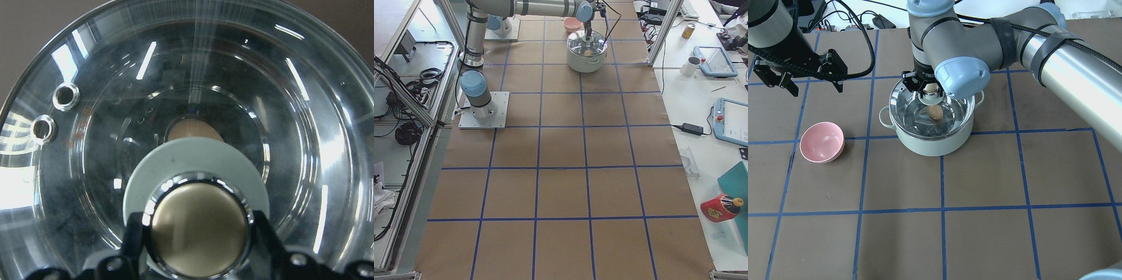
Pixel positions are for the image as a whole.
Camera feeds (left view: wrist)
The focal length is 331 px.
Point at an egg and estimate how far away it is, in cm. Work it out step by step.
Location: (190, 130)
Edges: (171, 129), (215, 130)
Size in pixels = sqrt((215 - 171)^2 + (130 - 129)^2) = 44 px
Actual size ≈ 3.7 cm
Depth = focal length * actual size / size in pixels = 331 * 3.7 / 44 = 27.8 cm
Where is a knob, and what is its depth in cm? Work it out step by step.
Location: (197, 226)
Edges: (148, 225), (248, 225)
Size in pixels = 248 - 148 = 100 px
Actual size ≈ 4.2 cm
Depth = focal length * actual size / size in pixels = 331 * 4.2 / 100 = 13.9 cm
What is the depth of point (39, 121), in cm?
20.9
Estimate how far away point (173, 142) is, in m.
0.168
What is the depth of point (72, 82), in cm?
21.6
